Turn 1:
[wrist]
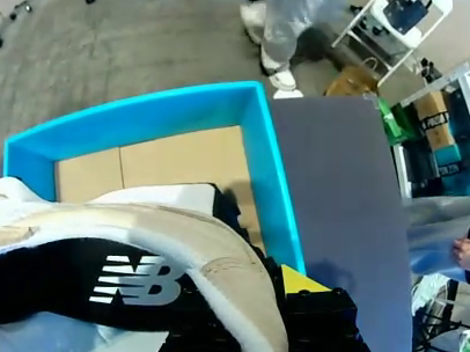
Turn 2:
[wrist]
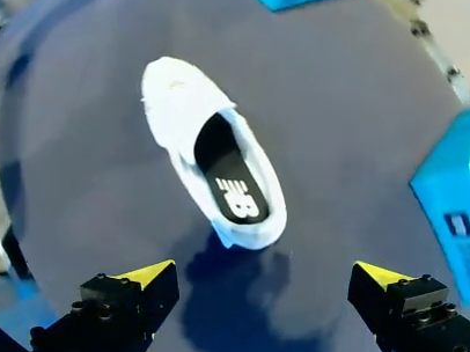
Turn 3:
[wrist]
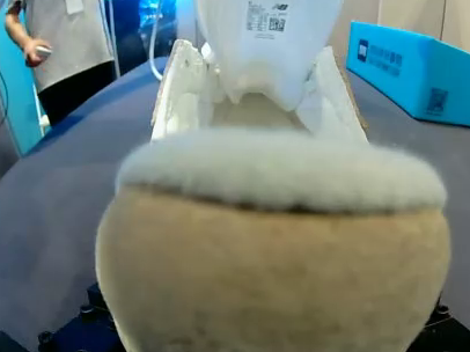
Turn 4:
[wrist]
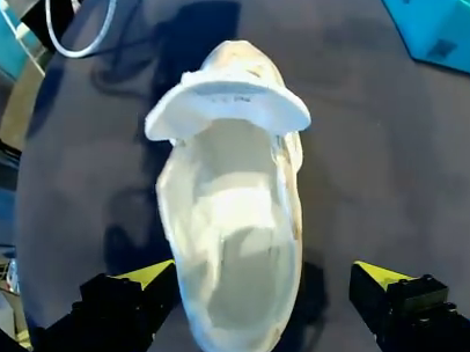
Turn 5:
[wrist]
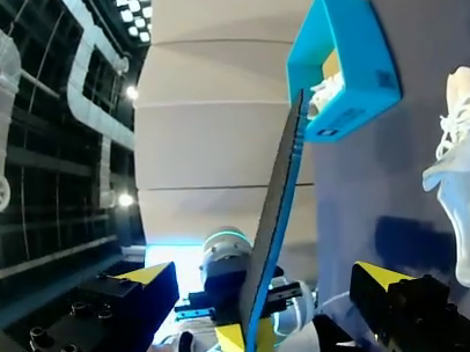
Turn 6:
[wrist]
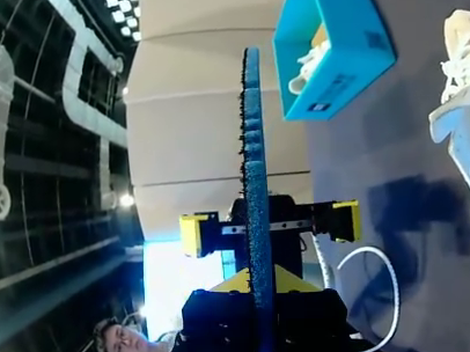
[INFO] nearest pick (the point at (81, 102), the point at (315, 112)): the point at (315, 112)
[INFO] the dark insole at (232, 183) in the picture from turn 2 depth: 288 millimetres
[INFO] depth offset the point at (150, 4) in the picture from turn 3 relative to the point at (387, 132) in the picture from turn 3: 1324 millimetres
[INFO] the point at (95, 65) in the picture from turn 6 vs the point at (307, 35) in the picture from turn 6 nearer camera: the point at (307, 35) in the picture from turn 6
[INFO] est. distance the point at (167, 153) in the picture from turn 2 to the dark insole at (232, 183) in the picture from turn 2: 115 millimetres
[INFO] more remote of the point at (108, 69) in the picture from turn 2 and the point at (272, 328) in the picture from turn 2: the point at (108, 69) in the picture from turn 2
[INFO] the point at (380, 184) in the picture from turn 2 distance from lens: 348 millimetres
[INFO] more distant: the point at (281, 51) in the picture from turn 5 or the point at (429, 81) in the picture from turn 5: the point at (281, 51) in the picture from turn 5
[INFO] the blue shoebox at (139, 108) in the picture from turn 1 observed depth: 275 millimetres
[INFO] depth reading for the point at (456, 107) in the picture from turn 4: 244 millimetres
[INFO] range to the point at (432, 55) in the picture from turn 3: 242 millimetres
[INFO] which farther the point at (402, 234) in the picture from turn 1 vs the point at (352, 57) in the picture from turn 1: the point at (352, 57) in the picture from turn 1
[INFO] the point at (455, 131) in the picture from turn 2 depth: 335 millimetres
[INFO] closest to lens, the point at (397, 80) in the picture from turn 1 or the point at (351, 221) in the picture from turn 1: the point at (351, 221) in the picture from turn 1
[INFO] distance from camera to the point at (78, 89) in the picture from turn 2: 352 millimetres
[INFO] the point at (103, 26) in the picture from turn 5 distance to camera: 4481 millimetres
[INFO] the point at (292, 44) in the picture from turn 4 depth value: 287 millimetres
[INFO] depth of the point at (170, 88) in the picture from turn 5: 1887 millimetres
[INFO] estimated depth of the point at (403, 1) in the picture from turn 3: 1129 millimetres
